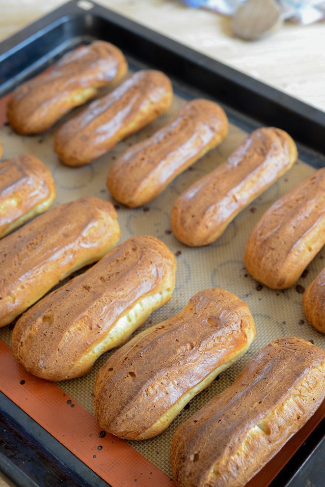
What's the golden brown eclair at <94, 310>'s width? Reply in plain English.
My estimate is 2 inches.
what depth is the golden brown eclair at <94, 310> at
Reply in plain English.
About 21 inches.
